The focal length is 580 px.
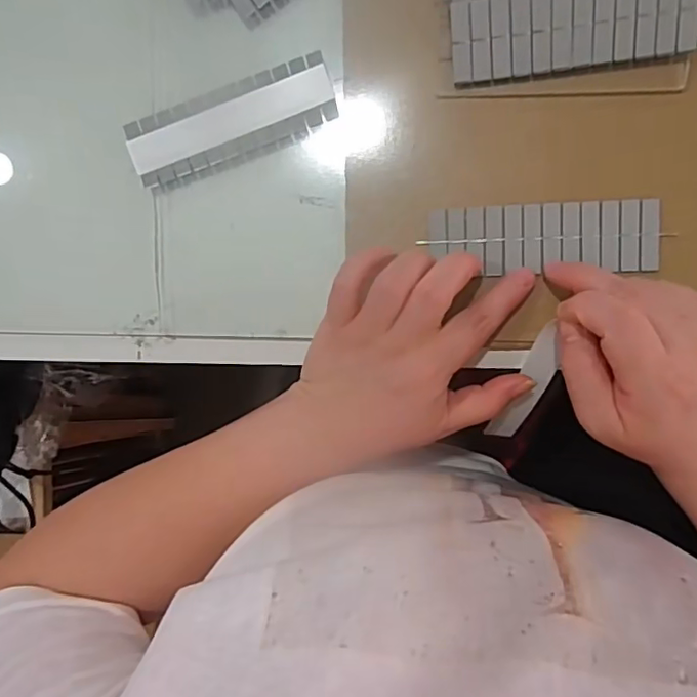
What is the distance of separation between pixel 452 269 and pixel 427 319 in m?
0.029

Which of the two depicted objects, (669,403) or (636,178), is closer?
(669,403)

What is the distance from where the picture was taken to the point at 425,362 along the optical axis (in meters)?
0.317

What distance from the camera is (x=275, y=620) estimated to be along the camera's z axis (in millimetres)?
246

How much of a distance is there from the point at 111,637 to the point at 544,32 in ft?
1.238

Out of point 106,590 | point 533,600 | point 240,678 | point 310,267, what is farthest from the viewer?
point 310,267

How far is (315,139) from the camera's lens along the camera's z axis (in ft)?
1.133

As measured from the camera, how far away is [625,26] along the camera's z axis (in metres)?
0.307

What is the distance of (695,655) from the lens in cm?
23.6

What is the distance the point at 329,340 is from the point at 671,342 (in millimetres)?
172

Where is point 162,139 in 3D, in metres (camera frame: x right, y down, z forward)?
(-0.111, -0.124, 0.348)

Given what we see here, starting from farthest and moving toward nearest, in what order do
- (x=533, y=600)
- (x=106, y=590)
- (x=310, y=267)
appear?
(x=310, y=267) > (x=106, y=590) > (x=533, y=600)

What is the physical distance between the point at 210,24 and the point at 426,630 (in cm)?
34.6

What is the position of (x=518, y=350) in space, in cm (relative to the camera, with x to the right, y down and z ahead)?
(10.0, 0.1, 34.4)

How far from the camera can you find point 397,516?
290mm

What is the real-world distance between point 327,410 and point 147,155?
186 mm

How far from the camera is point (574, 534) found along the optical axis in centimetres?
29.0

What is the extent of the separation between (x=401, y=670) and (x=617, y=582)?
0.108 metres

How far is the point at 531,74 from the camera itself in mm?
321

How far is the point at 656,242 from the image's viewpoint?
32.5 centimetres

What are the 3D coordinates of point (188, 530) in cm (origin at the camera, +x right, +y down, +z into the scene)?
(-8.9, 10.1, 32.4)

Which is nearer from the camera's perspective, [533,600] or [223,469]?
[533,600]

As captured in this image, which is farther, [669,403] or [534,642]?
[669,403]
